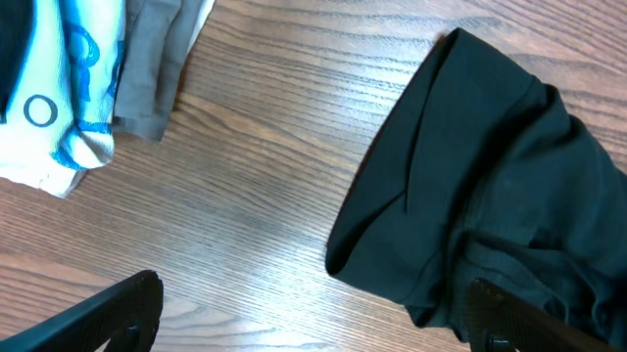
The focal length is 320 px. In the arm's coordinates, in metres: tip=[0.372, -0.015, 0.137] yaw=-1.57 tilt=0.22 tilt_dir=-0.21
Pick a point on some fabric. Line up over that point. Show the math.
Fabric: at (486, 199)
Spot straight below the gripper: (304, 175)
Gap right in the picture ≈ 0.132 m
Gap up in the picture ≈ -0.014 m
Picture right, in the arm's axes = (cos(yaw), sin(yaw)) = (cos(-1.57), sin(-1.57)) = (0.001, -1.000)
Picture up, in the arm's axes = (-sin(yaw), cos(yaw)) = (1.000, 0.001)
Move = gap right · picture right + gap up · picture up = 0.132 · (0.001, -1.000) + (-0.014) · (1.000, 0.001) = (-0.014, -0.132) m
New position = tip + move = (0.372, -0.015) + (-0.014, -0.132) = (0.358, -0.147) m
Length of the move = √((-0.014)² + (-0.132)²) = 0.133 m
Already lined up (within 0.02 m)? 0.133 ≥ 0.02, so no
